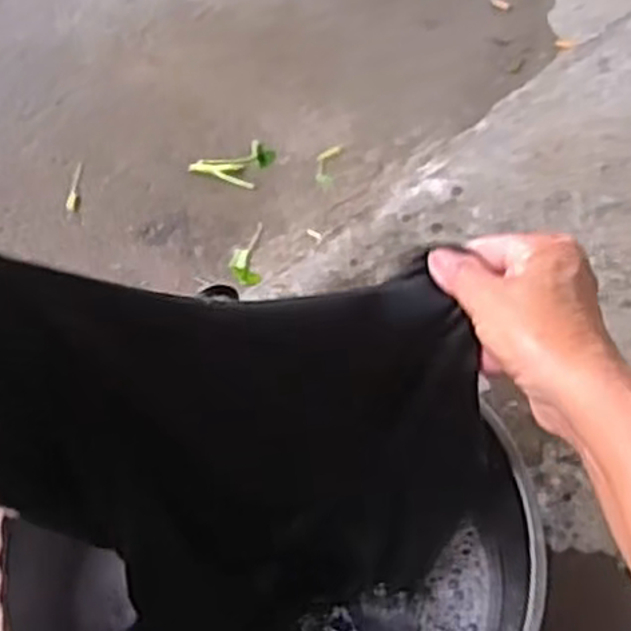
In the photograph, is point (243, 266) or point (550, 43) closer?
point (243, 266)

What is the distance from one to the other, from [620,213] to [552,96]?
0.170 meters

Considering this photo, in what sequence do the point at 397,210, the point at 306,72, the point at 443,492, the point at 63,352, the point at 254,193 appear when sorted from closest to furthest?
the point at 63,352 → the point at 443,492 → the point at 397,210 → the point at 254,193 → the point at 306,72

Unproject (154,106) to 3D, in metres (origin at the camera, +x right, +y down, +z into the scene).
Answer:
(-0.214, -0.277, 1.273)

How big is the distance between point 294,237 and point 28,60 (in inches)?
19.56

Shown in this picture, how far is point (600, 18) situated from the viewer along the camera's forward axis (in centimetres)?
129.0

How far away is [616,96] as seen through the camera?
3.735 feet

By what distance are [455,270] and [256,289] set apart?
1.869ft

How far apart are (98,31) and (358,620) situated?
3.333ft

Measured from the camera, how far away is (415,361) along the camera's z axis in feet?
1.622

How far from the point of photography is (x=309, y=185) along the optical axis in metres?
1.178

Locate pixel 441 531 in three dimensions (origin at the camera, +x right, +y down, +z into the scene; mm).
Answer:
(80, 137, 593)

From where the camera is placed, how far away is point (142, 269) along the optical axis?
1123 millimetres

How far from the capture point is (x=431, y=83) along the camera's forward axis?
128.4 cm

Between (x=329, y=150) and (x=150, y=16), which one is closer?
(x=329, y=150)

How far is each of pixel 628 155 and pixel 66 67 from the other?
0.756 metres

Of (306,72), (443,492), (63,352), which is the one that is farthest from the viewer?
(306,72)

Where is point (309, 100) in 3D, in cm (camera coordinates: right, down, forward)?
(-0.8, -28.4, 127.5)

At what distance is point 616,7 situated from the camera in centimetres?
128.4

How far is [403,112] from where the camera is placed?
1.251 metres

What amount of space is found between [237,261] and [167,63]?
1.211ft

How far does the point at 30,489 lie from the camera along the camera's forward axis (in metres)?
0.428
